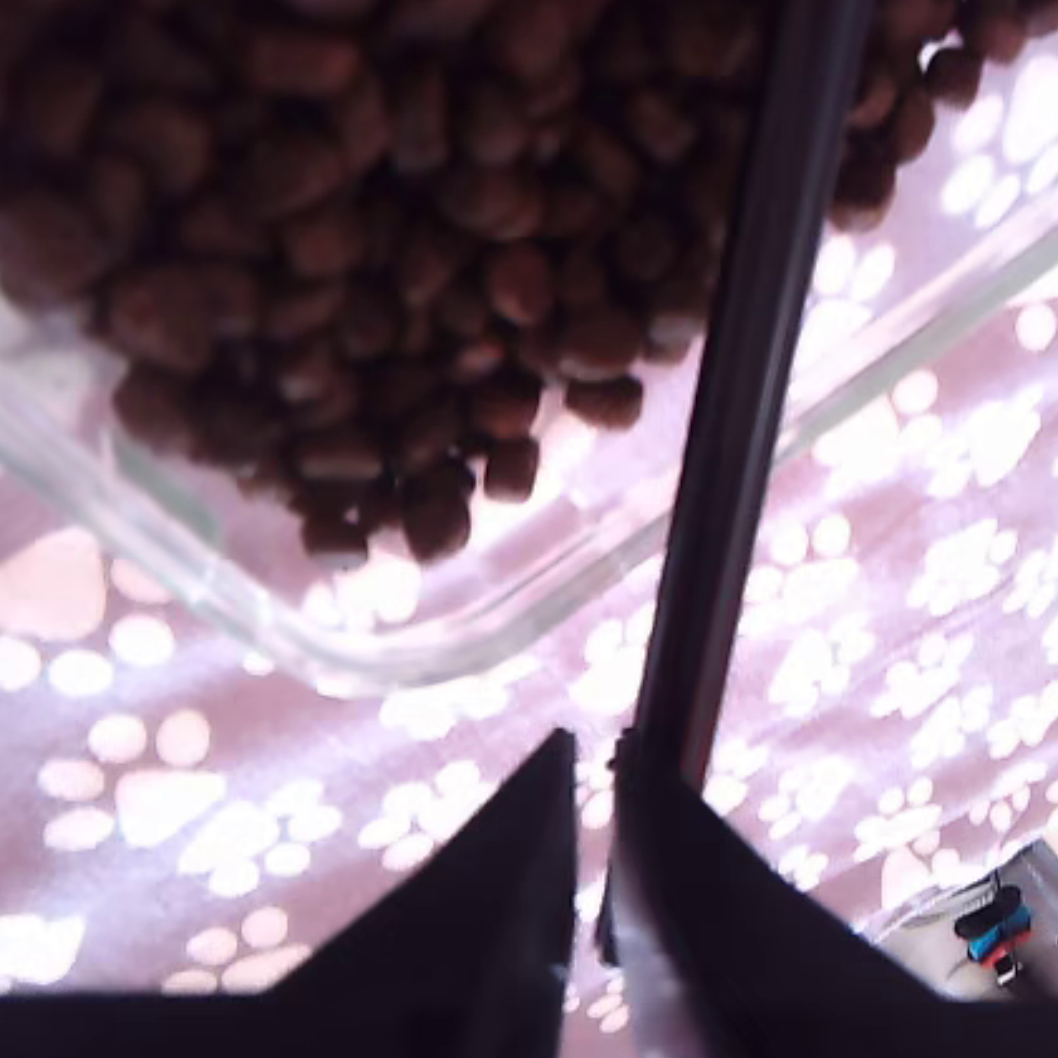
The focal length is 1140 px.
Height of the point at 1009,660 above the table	0 millimetres
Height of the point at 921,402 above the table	0 millimetres
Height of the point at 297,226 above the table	49 millimetres
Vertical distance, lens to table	148 millimetres
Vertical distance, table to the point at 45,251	53 millimetres
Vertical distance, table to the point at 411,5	49 millimetres
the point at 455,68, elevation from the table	46 millimetres
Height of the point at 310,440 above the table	48 millimetres
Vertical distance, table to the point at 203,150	51 millimetres
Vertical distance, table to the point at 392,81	47 millimetres
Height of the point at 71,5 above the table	51 millimetres
